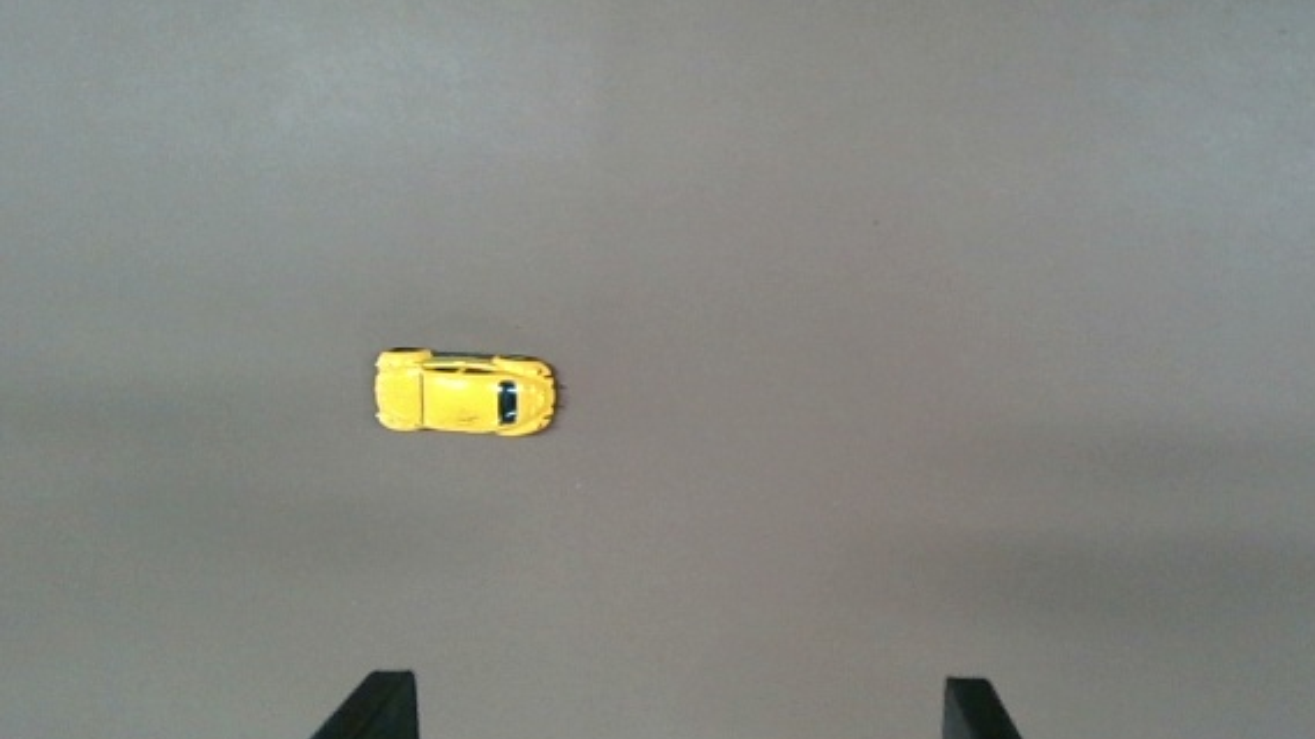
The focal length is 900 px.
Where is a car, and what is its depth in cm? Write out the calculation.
Location: (501, 394)
Endpoints: (375, 387), (557, 395)
Span in pixels = √((557 - 375)² + (395 - 387)²) = 182 px
Actual span ≈ 10.5 cm
Distance from the camera = focal length · actual span / span in pixels = 900 · 10.5 / 182 = 51.9 cm
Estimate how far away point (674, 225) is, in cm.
52.1
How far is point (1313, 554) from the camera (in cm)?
53.4
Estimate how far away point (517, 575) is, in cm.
55.8
